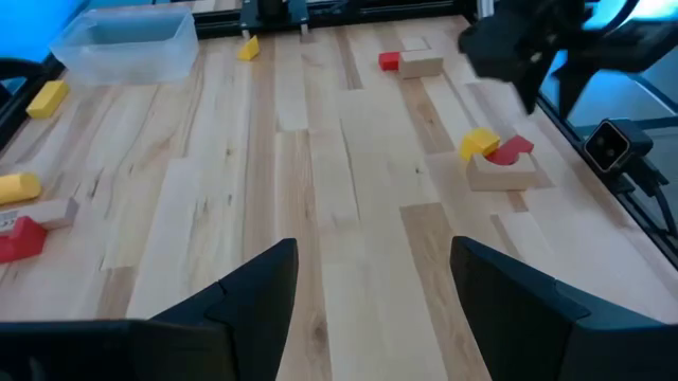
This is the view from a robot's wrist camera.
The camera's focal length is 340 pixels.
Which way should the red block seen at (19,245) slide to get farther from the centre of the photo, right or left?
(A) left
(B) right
(A)
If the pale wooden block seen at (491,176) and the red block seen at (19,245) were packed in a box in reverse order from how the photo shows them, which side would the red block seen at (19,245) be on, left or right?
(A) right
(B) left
(A)
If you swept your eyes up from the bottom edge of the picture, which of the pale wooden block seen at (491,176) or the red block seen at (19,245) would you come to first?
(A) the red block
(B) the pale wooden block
(A)
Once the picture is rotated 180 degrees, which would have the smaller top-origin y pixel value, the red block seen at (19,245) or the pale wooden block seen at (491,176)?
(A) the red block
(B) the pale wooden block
(A)
